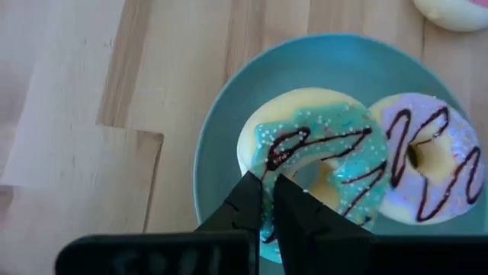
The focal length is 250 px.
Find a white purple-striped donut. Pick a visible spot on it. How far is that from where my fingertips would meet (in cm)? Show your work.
Where the fingertips would meet: pixel (269, 184), depth ≈ 11.0 cm
White purple-striped donut: pixel (432, 194), depth ≈ 13.7 cm
Forward = object depth − fingertip depth = 13.7 − 11.0 = 2.7 cm
Right of the fingertips ≈ 9.4 cm
Down from the fingertips ≈ 1.1 cm
Straight-line distance = √(forward² + right² + down²) = √(2.7² + 9.4² + 1.1²) = 9.8 cm
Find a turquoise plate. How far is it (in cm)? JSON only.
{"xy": [348, 63], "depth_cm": 17.3}
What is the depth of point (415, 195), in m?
0.136
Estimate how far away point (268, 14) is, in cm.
18.0
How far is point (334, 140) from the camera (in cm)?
10.3
